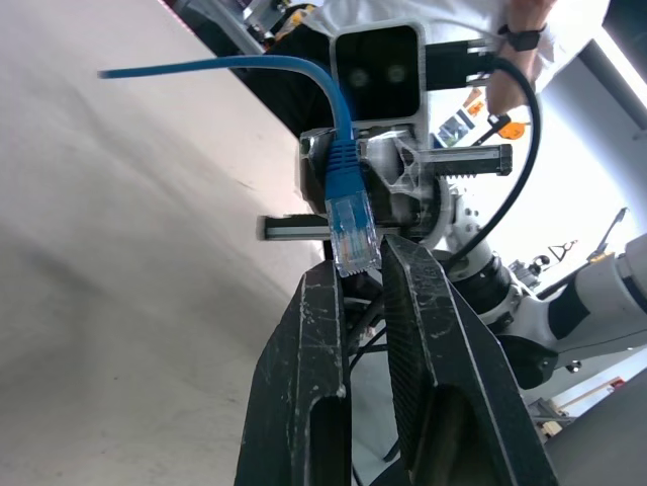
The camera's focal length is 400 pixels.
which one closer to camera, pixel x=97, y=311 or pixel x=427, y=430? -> Pixel x=427, y=430.
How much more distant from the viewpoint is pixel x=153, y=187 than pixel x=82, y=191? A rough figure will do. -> ~0.05 meters.
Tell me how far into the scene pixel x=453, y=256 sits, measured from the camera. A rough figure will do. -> ~0.26 meters.
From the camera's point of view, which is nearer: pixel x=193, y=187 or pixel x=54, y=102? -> Pixel x=54, y=102.
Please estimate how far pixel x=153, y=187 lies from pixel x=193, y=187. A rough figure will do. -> ~0.04 meters.
